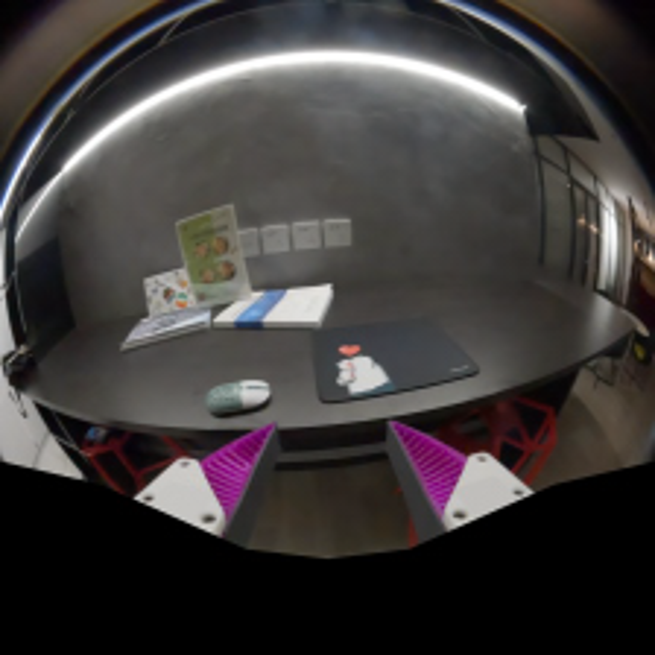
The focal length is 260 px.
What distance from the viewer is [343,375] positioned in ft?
1.439

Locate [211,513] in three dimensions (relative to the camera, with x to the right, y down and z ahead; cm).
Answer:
(-3.9, 6.2, 6.1)

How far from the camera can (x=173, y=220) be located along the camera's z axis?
0.727 m

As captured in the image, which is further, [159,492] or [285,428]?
[285,428]

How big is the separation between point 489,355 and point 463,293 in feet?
1.296

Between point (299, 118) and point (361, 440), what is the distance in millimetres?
1484

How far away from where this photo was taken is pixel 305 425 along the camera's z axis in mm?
342

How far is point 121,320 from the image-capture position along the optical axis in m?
0.823

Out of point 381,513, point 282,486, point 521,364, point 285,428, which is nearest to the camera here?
point 285,428

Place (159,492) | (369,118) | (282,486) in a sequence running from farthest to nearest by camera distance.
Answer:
1. (282,486)
2. (369,118)
3. (159,492)

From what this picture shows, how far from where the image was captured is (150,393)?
0.404m

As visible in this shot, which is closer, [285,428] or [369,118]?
[285,428]

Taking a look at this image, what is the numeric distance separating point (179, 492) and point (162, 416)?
0.372m

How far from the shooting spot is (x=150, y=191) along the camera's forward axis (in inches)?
26.03

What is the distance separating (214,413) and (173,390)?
0.444 ft

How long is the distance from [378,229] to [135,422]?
2.824ft

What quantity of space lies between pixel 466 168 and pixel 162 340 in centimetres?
118.6

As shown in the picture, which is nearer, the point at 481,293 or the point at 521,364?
the point at 521,364

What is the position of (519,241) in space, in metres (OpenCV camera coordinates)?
(0.855, -0.383, 0.852)

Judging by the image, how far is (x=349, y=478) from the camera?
120.5 centimetres

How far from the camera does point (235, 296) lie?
2.602 feet

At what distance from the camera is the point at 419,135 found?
66.7 cm

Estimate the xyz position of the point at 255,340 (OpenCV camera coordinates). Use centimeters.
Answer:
(-16.8, 3.2, 58.0)
